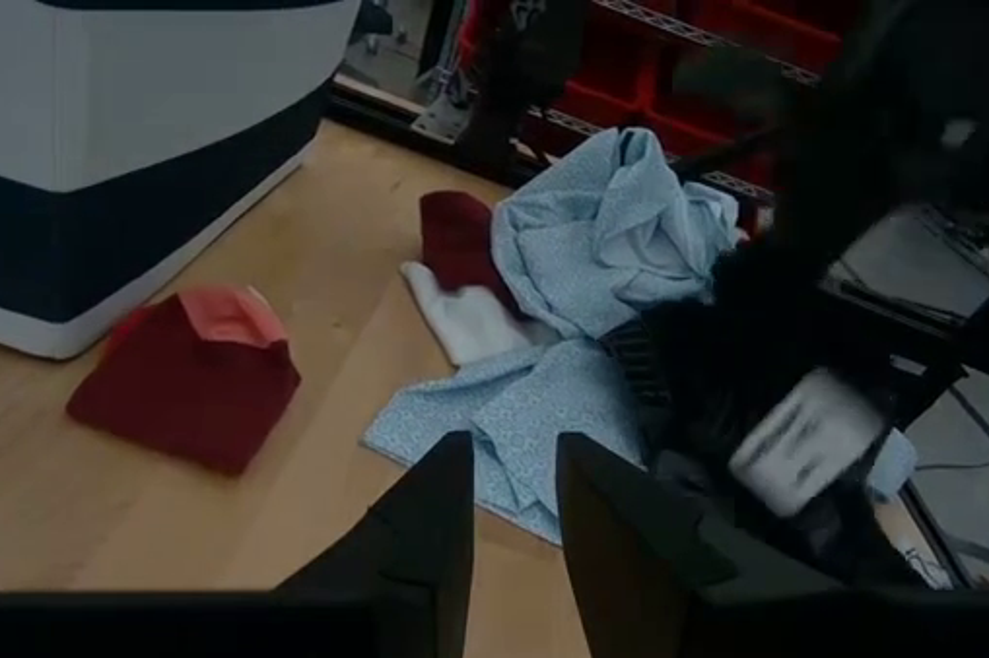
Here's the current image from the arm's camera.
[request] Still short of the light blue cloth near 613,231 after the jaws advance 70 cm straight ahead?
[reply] nope
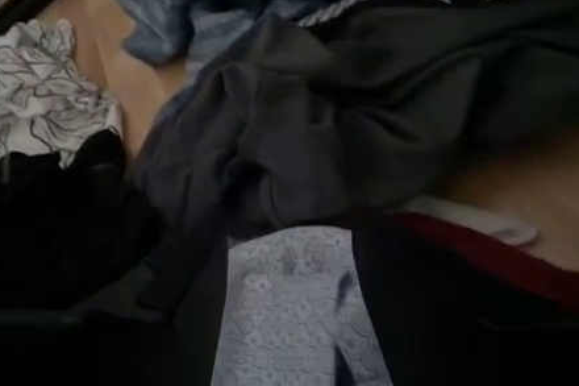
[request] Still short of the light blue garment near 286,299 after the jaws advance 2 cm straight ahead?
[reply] yep
